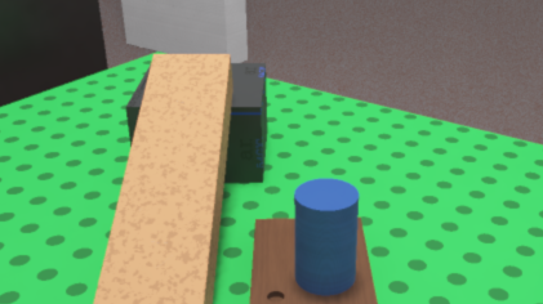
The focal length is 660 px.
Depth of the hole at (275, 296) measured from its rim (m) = 0.004
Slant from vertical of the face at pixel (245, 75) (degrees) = 90
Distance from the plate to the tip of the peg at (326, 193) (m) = 0.055
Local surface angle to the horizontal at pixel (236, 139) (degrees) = 90
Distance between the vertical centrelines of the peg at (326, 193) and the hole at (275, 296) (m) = 0.033
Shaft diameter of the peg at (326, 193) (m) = 0.035
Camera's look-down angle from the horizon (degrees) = 26
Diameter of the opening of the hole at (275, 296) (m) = 0.010
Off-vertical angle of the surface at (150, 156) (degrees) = 71
